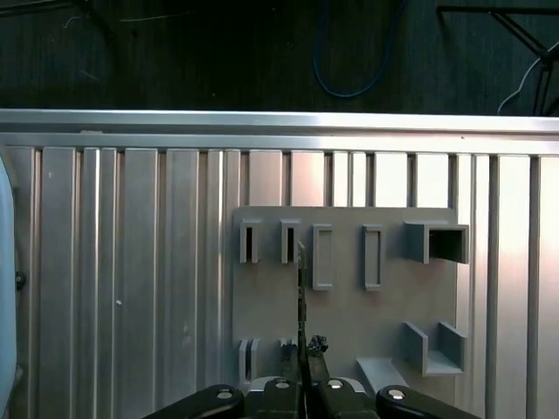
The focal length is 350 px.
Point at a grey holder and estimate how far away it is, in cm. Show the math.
Location: (439, 360)
Endpoints: (402, 349), (465, 349)
Apparent span = 465 - 402 = 63 px
Actual span: about 5.4 cm
Distance from the camera = focal length * actual span / apparent span = 350 * 5.4 / 63 = 30.0 cm
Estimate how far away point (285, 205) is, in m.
0.330
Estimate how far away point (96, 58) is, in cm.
113.7
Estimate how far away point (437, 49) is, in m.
1.121
